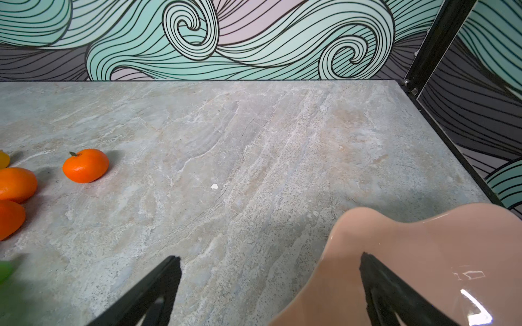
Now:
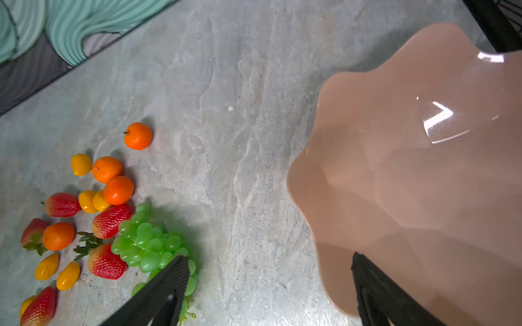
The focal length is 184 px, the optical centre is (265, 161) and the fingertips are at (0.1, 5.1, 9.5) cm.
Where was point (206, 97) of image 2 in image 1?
[194, 162]
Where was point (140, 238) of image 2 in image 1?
out of view
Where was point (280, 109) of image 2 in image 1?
[272, 215]
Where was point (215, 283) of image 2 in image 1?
out of view
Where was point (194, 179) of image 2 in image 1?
[110, 259]
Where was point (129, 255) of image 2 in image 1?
out of view
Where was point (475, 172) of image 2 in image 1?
out of view
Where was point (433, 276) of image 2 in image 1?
out of view
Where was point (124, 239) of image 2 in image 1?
out of view
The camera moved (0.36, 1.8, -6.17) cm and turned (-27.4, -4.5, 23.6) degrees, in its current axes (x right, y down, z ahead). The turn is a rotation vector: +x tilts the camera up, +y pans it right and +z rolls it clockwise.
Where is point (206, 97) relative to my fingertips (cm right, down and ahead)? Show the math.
In image 1: (194, 162)
Lens distortion: small
Corrected for the turn = (194, 162) rotated by (27.4, 4.5, -23.6) degrees = (193, 100)
Parallax in x = 193 − 206 = -13 px
Pixels from centre = 193 − 265 = -72 px
Depth = (focal length × move right − pixels from centre × move ahead) ÷ parallax = (184 × 0.36 − (-72) × (-6.17)) ÷ (-13) = (66.24 − 444.24) ÷ (-13) = -378 ÷ (-13) = 29.1 cm
Right of the camera ≈ -9.4 cm
Down from the camera ≈ -9.4 cm
Offset = (right, down, depth) − fingertips = (-9.4, -9.4, 29.1) − (0.1, 5.1, 9.5) = (-9.5, -14.5, 19.6) cm
Between the fingers? no
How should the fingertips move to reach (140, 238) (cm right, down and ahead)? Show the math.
In image 1: out of view, so can't triangulate
Depth by eye ≈ 23.6 cm
Right of the camera ≈ -16.1 cm
Down from the camera ≈ 9.3 cm
Offset = (right, down, depth) − fingertips = (-16.1, 9.3, 23.6) − (0.1, 5.1, 9.5) = (-16.2, 4.2, 14.1) cm
Between the fingers? no
